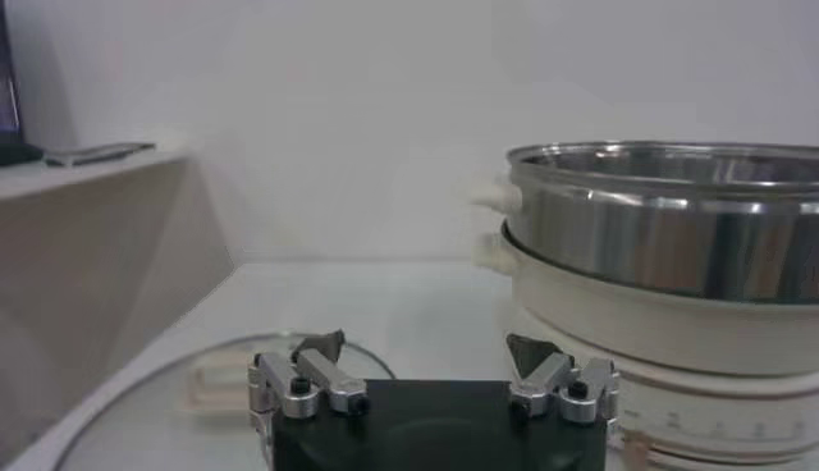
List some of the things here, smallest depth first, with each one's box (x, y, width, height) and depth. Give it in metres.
1. stainless steel steamer pot: [504, 141, 315, 162]; 0.241 m
2. white electric cooker: [475, 142, 344, 328]; 0.255 m

